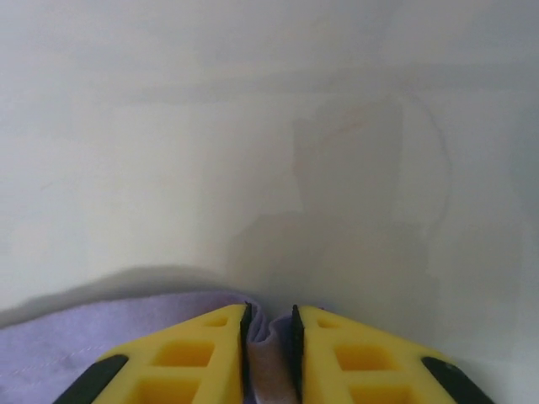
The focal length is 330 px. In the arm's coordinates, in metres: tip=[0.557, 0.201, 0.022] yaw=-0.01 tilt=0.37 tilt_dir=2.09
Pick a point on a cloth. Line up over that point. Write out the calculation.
Cloth: at (45, 351)
Going straight down, the gripper lands at: (272, 320)
Gap right in the picture: about -0.076 m
Gap up in the picture: about -0.018 m
Picture right, in the arm's axes = (cos(yaw), sin(yaw)) = (cos(-0.01), sin(-0.01)) = (1.000, -0.010)
Picture up, in the arm's axes = (-sin(yaw), cos(yaw)) = (0.010, 1.000)
Move = gap right * picture right + gap up * picture up = -0.076 * (1.000, -0.010) + (-0.018) * (0.010, 1.000) = (-0.076, -0.017) m
Goal = tip + move = (0.557, 0.201) + (-0.076, -0.017) = (0.481, 0.184) m
Distance to move = sqrt((-0.076)^2 + (-0.017)^2) = 0.078 m
Lined up before the move (within 0.02 m)? 0.078 >= 0.02, so no
